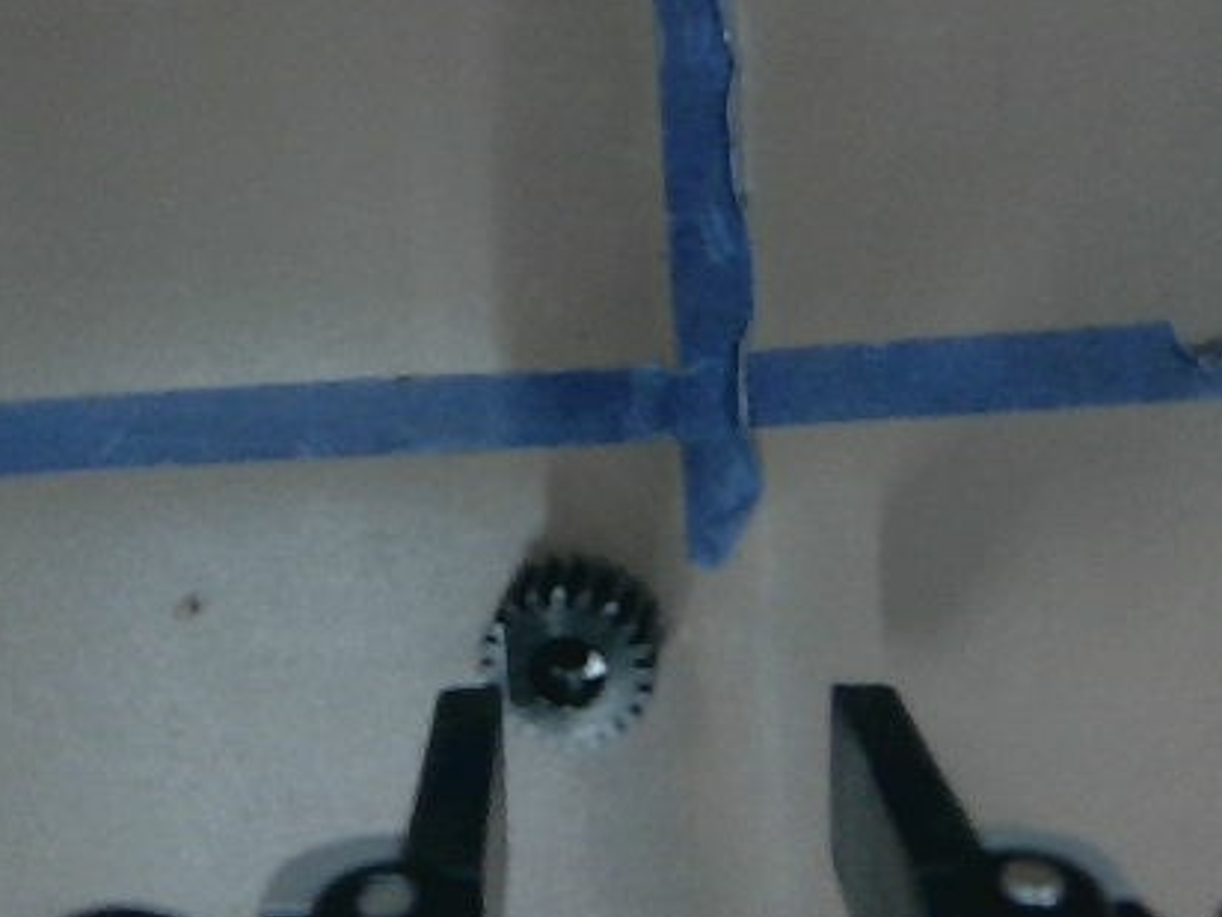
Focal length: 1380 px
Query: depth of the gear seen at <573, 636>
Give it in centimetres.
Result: approx. 17.4 cm
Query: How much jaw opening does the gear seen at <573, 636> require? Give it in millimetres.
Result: approx. 22 mm
